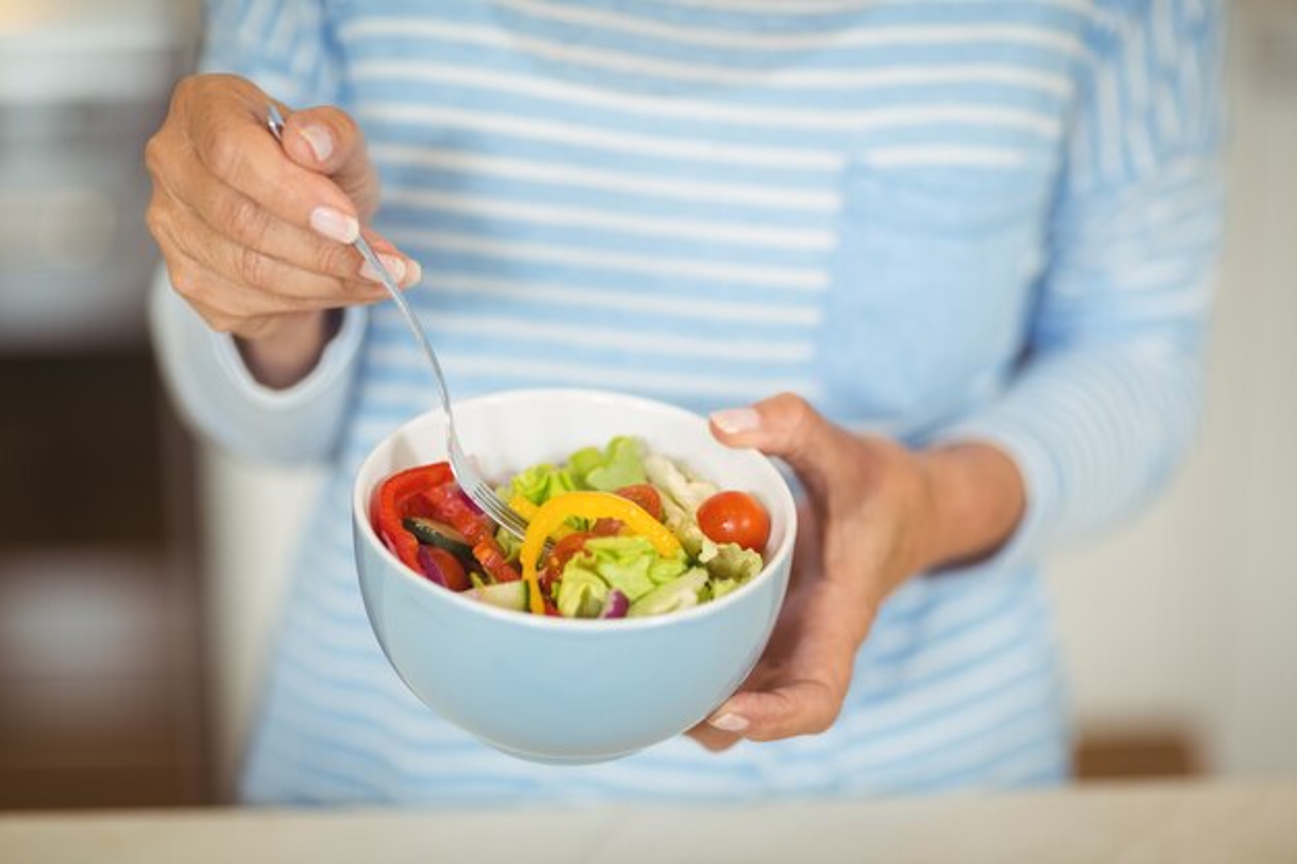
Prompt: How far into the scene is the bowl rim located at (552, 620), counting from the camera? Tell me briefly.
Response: Depth: 66.6 centimeters.

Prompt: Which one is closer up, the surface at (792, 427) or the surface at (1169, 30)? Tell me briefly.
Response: The surface at (792, 427) is in front.

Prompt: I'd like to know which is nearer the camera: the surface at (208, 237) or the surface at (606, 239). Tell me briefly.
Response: The surface at (208, 237) is closer to the camera.

